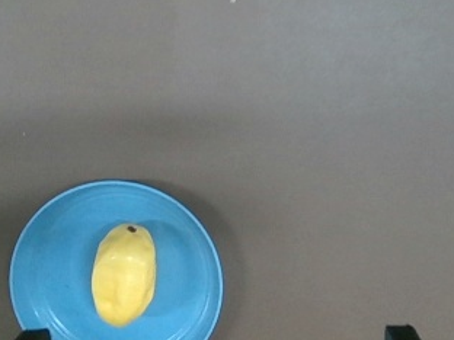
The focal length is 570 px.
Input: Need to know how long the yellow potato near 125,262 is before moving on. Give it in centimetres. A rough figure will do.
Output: 9cm
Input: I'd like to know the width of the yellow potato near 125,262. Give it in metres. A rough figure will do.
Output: 0.05m
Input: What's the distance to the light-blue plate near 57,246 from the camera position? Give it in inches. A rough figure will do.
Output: 21in
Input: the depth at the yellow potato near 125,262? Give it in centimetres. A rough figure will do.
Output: 48cm
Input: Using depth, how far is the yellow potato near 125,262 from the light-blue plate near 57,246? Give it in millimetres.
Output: 96mm
